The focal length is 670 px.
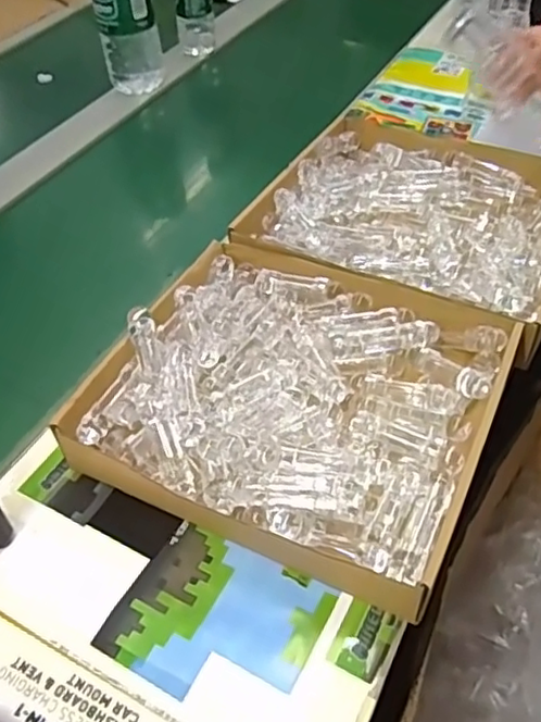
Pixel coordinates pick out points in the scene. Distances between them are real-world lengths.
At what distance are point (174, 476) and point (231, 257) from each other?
0.826 ft

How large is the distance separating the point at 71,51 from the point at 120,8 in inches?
17.70

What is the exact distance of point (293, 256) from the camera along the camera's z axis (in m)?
0.672

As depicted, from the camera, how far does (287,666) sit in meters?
0.441

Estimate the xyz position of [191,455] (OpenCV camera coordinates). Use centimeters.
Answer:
(-6.0, 7.1, 51.0)

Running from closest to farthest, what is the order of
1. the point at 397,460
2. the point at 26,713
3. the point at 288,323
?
the point at 26,713 → the point at 397,460 → the point at 288,323

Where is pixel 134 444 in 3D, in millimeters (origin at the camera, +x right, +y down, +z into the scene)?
(-106, 64, 521)

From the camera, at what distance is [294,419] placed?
528mm

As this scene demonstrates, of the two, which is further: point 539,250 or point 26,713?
point 539,250

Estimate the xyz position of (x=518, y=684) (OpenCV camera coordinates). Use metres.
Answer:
(0.252, 0.328, 0.699)

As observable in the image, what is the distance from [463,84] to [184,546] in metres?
0.846

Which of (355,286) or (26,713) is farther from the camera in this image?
(355,286)

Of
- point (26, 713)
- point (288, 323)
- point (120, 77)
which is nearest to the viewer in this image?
point (26, 713)

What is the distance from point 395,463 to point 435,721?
409 mm

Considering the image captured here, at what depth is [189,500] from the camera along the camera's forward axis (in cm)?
50.4

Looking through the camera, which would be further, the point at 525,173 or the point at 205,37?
the point at 205,37

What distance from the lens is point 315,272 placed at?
0.655 m

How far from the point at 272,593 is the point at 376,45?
1459 mm

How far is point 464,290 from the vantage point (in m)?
0.637

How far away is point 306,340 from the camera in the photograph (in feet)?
1.954

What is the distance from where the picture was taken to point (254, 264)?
0.667 metres

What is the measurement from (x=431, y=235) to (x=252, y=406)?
0.293 m

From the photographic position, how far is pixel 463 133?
36.35 inches
